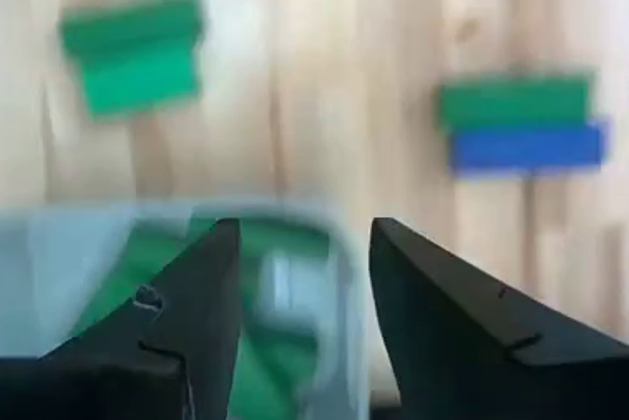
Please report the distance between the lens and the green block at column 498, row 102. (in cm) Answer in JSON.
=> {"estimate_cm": 27.0}
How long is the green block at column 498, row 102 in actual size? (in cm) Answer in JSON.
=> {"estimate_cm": 7.3}
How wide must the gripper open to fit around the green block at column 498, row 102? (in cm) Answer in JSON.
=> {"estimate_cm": 2.5}
